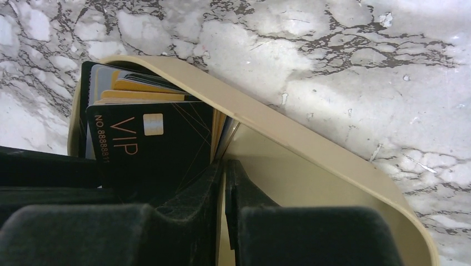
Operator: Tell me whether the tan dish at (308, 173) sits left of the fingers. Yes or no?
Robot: No
